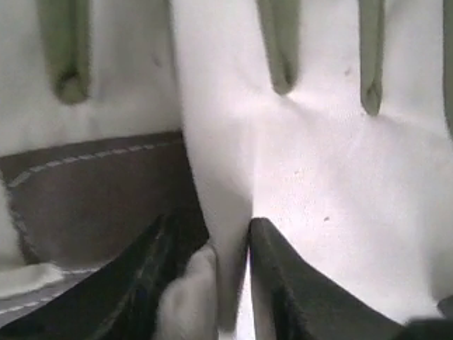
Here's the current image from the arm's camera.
How far forward is the glove at 373,55, measured from the fingertips along where the gripper points?
54 mm.
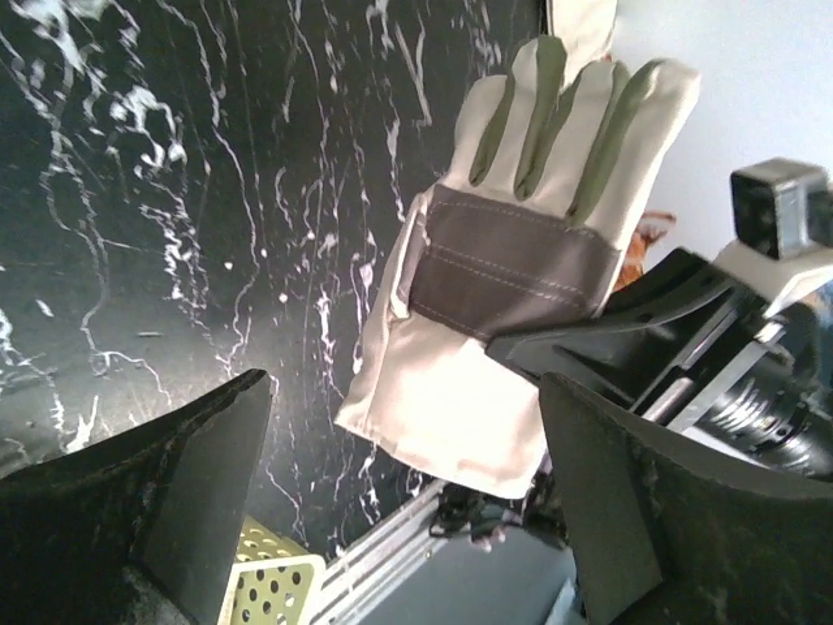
How far forward is the glove at 513,244, measured from the fingertips along where the gripper points?
118 mm.
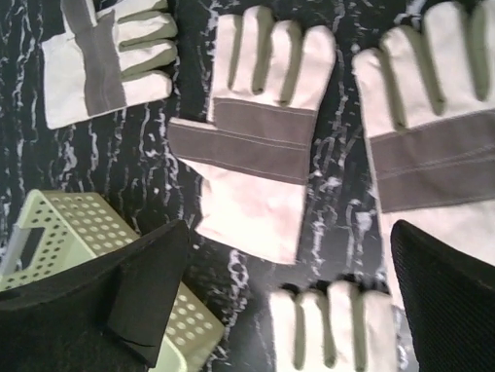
How far forward is the grey-patched white fabric glove at 249,153, measured from the fingertips along where the gripper points?
201 mm.
